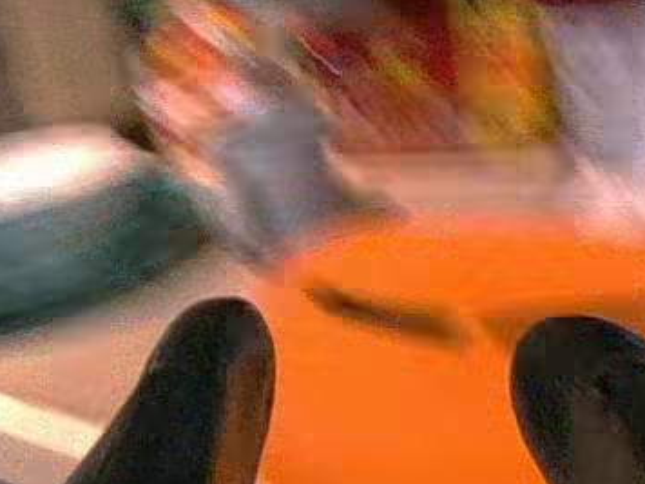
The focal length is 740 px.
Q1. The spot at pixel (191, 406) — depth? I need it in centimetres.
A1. ~7.1 centimeters

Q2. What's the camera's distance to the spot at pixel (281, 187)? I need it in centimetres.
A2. ~42.8 centimeters

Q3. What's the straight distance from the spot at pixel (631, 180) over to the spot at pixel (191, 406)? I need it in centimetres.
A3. ~45.3 centimeters

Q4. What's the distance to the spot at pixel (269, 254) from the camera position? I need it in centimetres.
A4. ~44.1 centimeters

